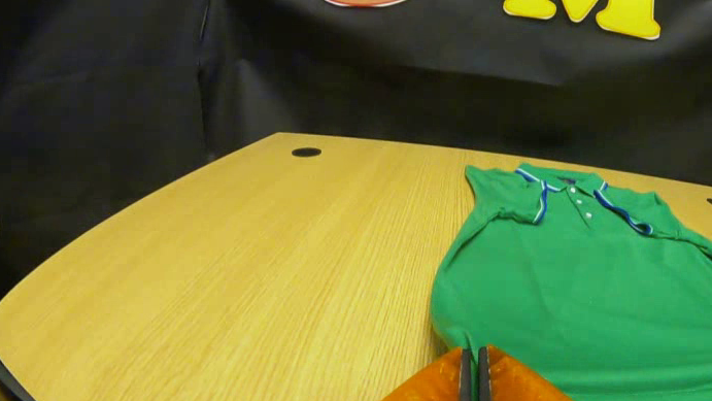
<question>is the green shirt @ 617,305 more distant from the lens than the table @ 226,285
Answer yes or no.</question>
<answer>No</answer>
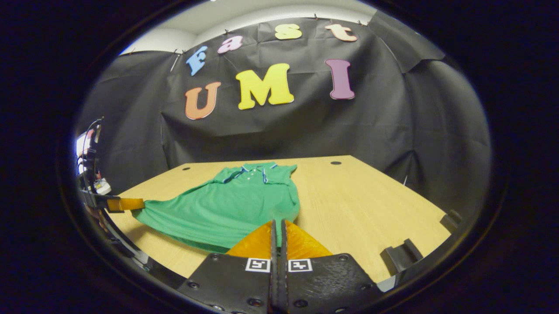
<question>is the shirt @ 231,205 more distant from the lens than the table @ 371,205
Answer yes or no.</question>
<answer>Yes</answer>
